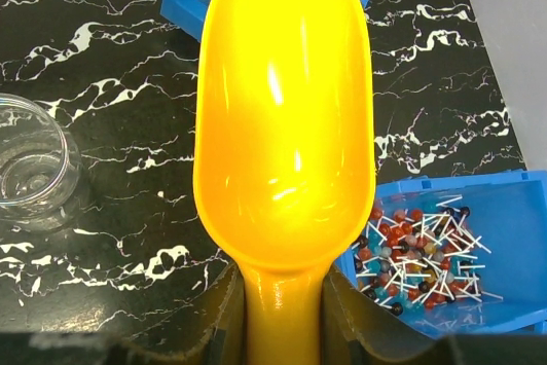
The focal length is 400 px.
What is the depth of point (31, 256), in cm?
32.7
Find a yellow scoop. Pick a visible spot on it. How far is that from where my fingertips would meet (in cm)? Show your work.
Where the fingertips would meet: at (283, 264), depth ≈ 14.9 cm
Yellow scoop: at (285, 176), depth ≈ 13.4 cm
Forward = object depth - fingertip depth = 13.4 - 14.9 = -1.5 cm
Right of the fingertips ≈ 0.1 cm
Down from the fingertips ≈ -3.1 cm
Distance = sqrt(forward^2 + right^2 + down^2) = sqrt((-1.5)^2 + 0.1^2 + (-3.1)^2) = 3.4 cm
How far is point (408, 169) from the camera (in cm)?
49.7
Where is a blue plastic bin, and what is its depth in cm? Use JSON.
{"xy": [511, 203], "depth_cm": 45.6}
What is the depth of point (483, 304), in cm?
46.4
